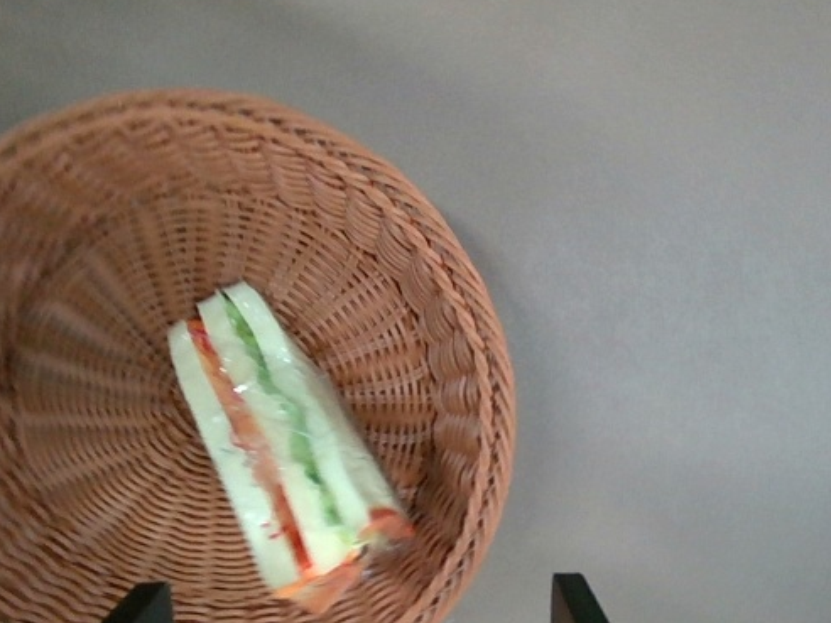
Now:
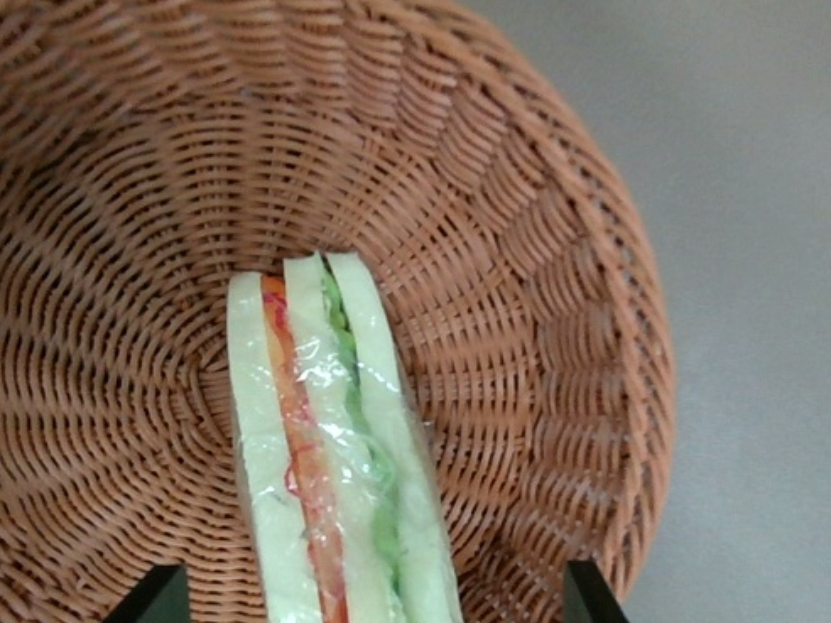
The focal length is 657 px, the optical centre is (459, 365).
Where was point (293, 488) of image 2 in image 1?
[237, 443]
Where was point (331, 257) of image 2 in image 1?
[229, 291]
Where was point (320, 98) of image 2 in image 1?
[183, 186]
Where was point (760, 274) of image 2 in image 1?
[553, 182]
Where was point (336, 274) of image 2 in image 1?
[235, 301]
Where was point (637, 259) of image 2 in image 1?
[421, 212]
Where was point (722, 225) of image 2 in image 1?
[508, 158]
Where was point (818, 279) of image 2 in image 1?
[598, 169]
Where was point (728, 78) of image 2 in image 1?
[470, 51]
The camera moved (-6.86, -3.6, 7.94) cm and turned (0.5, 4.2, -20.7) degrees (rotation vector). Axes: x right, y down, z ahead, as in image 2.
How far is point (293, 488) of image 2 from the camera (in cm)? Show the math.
Same point in image 1: (237, 443)
Lens distortion: small
Without the rotation = (237, 443) rotated by (-0.5, -4.2, 20.7) degrees = (168, 356)
Disparity in y = 356 − 488 = -132 px
Pixels from centre = 356 − 365 = -9 px
Depth = (focal length × move down − pixels from centre × move ahead) ÷ disparity = (657 × (-3.6) − (-9) × 7.94) ÷ (-132) = (-2365.2 − (-71.46)) ÷ (-132) = -2293.74 ÷ (-132) = 17.4 cm
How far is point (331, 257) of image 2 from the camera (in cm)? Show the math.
Same point in image 1: (229, 291)
Lens distortion: small
Without the rotation = (229, 291) rotated by (-0.5, -4.2, 20.7) degrees = (216, 208)
Disparity in x = 216 − 331 = -115 px
Pixels from centre = 216 − 459 = -243 px
Depth = (focal length × move right − pixels from centre × move ahead) ÷ disparity = (657 × (-6.86) − (-243) × 7.94) ÷ (-115) = (-4507.02 − (-1929.42)) ÷ (-115) = -2577.6 ÷ (-115) = 22.4 cm
